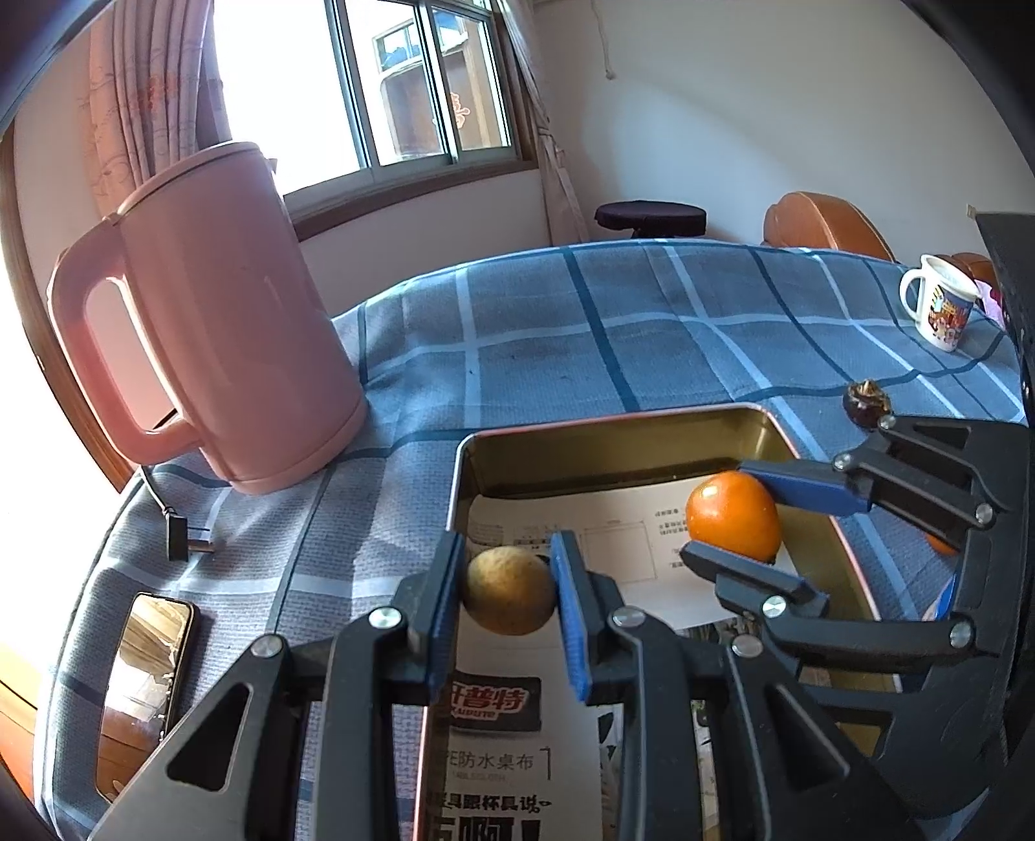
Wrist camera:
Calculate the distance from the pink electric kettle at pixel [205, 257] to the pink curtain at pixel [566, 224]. approx. 232.6 cm
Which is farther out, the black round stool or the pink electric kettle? the black round stool
